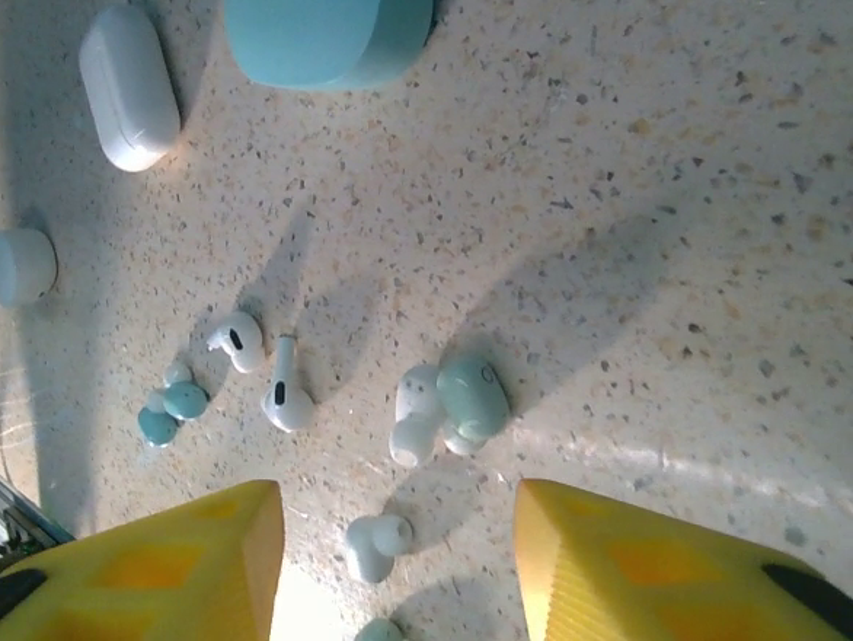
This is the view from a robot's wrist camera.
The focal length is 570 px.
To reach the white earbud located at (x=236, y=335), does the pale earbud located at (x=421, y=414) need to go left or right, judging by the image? left
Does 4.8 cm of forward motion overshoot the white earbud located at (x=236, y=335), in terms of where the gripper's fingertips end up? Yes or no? no
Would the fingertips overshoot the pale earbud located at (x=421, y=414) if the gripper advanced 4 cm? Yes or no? no
